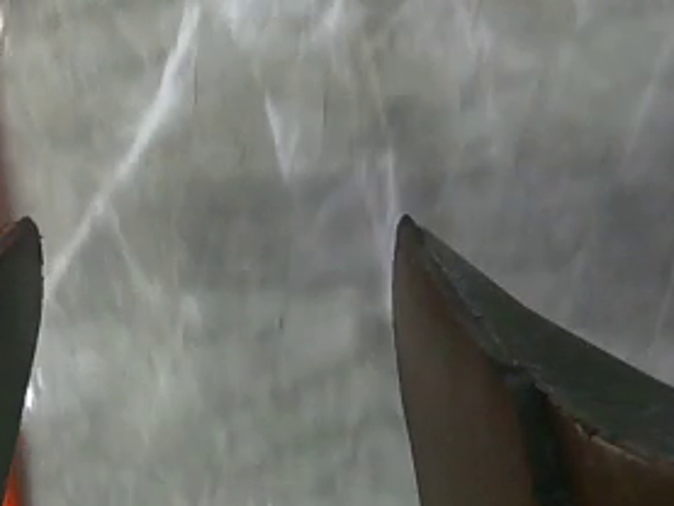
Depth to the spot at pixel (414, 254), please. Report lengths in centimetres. Estimated at 13.3 centimetres.
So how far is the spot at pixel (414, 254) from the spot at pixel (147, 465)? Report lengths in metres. Around 0.092 metres.
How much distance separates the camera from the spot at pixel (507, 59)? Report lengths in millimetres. Depth: 180 millimetres.
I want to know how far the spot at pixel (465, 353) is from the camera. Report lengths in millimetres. Roughly 101 millimetres.
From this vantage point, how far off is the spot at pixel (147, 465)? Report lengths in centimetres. I'd estimate 19.8 centimetres.
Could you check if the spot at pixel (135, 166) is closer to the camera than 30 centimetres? Yes.
